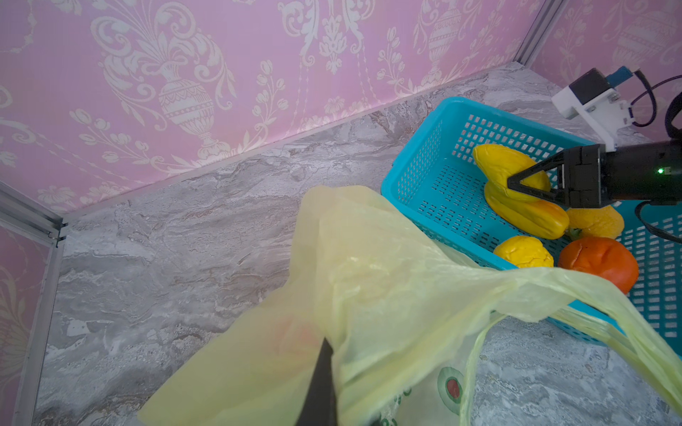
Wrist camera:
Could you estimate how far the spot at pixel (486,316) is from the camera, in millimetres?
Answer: 93 millimetres.
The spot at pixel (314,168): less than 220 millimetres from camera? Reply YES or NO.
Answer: NO.
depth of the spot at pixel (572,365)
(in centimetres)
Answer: It's about 30 centimetres away.
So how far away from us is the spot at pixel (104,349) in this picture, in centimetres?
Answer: 32 centimetres or so.
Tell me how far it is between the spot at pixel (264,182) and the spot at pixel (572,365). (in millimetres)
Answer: I get 524 millimetres.
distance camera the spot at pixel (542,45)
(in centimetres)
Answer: It's 66 centimetres away.
